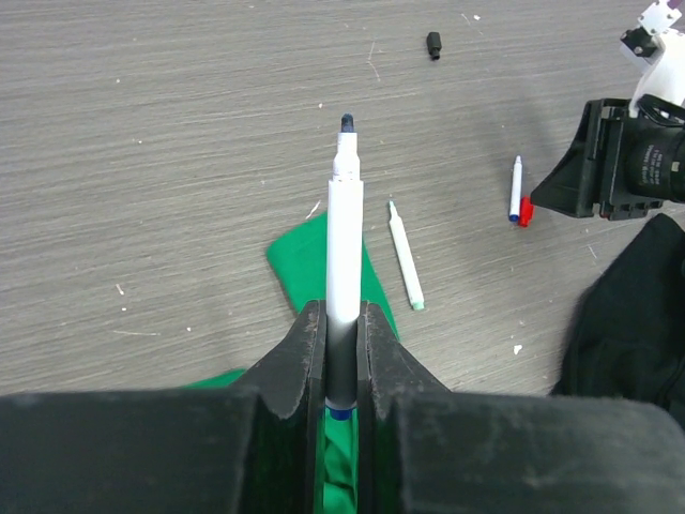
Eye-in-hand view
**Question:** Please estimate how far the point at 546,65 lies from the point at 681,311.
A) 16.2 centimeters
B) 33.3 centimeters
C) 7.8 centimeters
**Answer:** B)

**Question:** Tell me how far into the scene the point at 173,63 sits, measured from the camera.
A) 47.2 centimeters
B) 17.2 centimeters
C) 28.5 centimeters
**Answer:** A)

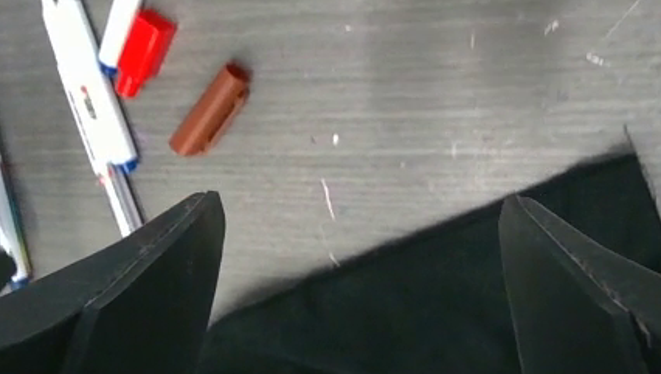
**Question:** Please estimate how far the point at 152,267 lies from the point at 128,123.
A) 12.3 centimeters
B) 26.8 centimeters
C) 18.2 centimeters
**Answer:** C)

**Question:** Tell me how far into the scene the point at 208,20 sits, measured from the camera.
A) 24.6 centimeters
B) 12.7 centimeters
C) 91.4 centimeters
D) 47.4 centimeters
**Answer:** A)

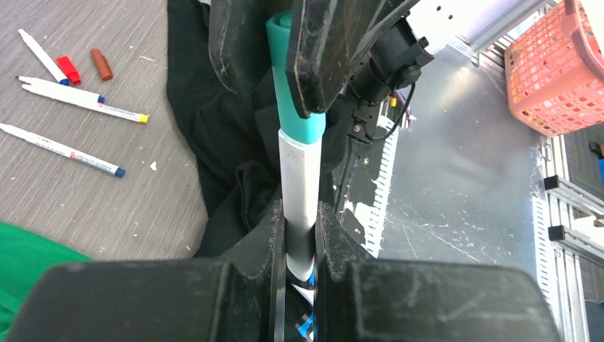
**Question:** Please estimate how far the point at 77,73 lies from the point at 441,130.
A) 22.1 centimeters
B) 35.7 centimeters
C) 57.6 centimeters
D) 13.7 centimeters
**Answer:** C)

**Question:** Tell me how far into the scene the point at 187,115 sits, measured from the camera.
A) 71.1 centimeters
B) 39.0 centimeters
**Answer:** B)

